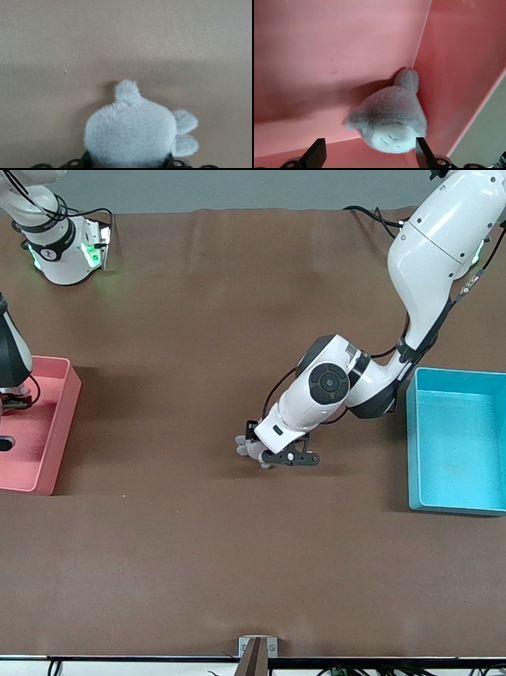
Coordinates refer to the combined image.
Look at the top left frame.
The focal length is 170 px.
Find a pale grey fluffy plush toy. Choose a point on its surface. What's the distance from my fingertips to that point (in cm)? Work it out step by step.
Where the fingertips would meet: pixel (130, 154), depth: about 16.4 cm
Pale grey fluffy plush toy: pixel (130, 134), depth: about 11.9 cm
Forward = object depth - fingertip depth = 11.9 - 16.4 = -4.5 cm
Right of the fingertips: about 0.3 cm
Down from the fingertips: about -3.1 cm
Total distance = sqrt(forward^2 + right^2 + down^2) = sqrt((-4.5)^2 + 0.3^2 + (-3.1)^2) = 5.5 cm
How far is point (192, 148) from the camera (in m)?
0.16
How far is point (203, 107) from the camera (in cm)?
20.1
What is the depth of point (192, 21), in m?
0.18
